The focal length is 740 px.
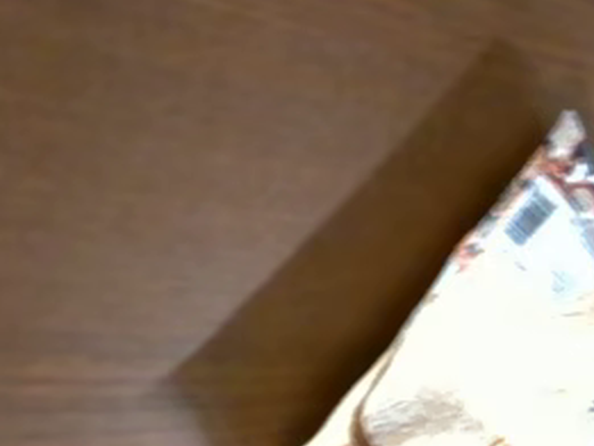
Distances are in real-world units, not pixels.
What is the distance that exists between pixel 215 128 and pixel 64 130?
5.4 centimetres

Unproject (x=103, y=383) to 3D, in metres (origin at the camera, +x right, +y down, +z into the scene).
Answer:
(-0.073, 0.060, 0.289)

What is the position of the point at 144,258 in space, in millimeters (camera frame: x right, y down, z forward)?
(-57, 13, 281)

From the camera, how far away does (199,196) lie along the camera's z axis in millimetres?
283

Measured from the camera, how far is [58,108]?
0.257 meters

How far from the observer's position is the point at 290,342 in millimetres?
312

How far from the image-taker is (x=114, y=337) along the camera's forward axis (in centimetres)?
28.5

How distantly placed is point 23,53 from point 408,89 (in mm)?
149

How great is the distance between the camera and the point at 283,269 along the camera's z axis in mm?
303

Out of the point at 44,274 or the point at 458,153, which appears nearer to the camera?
the point at 44,274

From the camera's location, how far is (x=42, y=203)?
10.36 inches

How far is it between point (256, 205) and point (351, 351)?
3.15 inches

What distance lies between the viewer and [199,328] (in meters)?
0.296

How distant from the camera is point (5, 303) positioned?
0.268m

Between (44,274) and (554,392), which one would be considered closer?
(44,274)

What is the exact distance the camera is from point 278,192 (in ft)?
0.962

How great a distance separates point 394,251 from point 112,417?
13.1cm

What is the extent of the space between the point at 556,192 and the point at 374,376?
0.112 m

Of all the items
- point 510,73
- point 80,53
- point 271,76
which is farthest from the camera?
point 510,73

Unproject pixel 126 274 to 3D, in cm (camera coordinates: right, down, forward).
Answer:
(-6.3, 1.9, 28.0)

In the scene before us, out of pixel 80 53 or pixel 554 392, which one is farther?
pixel 554 392

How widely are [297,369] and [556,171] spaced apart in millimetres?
139

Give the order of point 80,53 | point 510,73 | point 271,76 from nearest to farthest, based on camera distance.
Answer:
point 80,53 < point 271,76 < point 510,73
